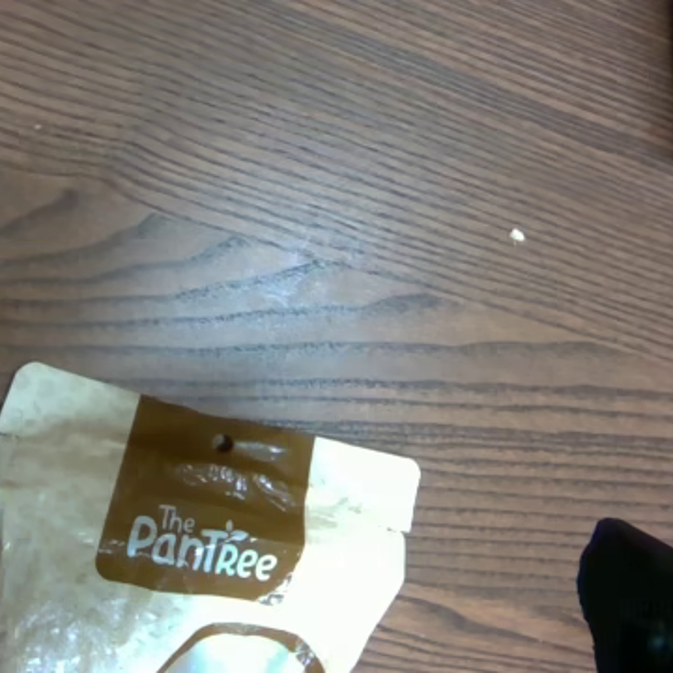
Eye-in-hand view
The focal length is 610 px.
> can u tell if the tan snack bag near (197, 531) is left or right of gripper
left
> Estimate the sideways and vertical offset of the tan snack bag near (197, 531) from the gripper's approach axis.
left 21 mm / down 78 mm
